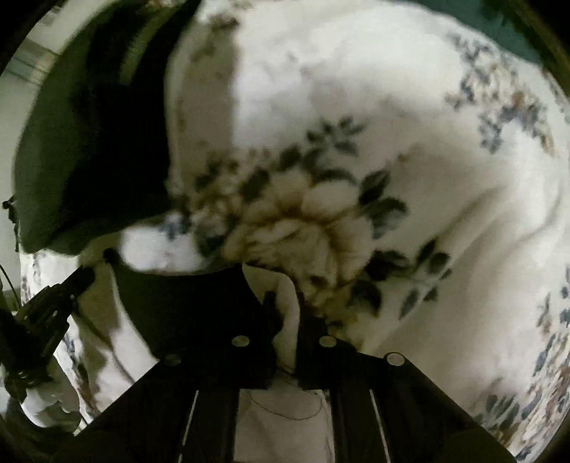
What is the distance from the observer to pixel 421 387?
4.9 centimetres

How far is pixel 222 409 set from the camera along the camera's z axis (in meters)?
0.046

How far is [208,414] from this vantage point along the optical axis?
44mm

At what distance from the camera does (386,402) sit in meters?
0.049

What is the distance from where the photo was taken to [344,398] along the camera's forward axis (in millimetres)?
50
